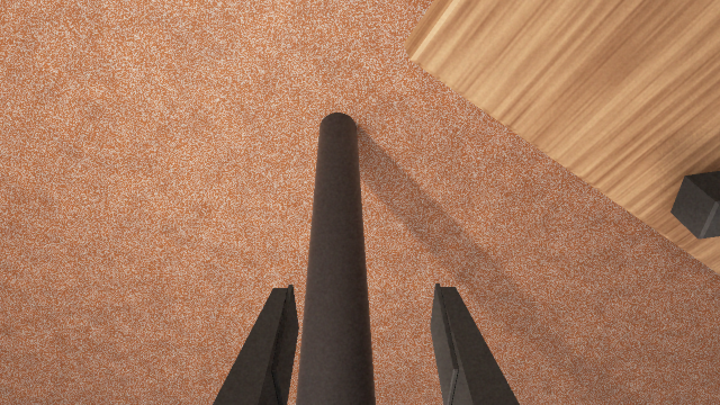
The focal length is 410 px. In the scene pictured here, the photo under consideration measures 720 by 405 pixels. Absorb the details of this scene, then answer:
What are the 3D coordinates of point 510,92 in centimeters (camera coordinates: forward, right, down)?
(21.3, 7.7, -5.7)

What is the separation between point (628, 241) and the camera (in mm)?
1262

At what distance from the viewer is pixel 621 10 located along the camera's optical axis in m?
0.19

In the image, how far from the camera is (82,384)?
5.317 feet

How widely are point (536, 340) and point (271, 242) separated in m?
1.07

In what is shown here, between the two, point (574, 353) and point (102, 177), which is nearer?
point (102, 177)

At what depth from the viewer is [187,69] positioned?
2.936 ft

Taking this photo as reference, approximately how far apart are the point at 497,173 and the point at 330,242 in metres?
0.64

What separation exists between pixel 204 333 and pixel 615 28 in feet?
5.01

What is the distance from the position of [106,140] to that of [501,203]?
102.5 centimetres

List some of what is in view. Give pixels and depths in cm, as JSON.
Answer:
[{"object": "cube", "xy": [699, 204], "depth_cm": 24.0}]

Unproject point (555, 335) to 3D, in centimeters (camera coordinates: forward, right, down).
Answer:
(154.7, 73.0, 49.9)

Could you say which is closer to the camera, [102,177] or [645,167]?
[645,167]

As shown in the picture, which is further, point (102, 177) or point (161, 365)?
point (161, 365)

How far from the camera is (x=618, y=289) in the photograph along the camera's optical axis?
139.9 centimetres

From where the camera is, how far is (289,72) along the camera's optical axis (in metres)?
0.91

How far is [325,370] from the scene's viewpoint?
1.481 feet

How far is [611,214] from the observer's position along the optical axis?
3.916 ft
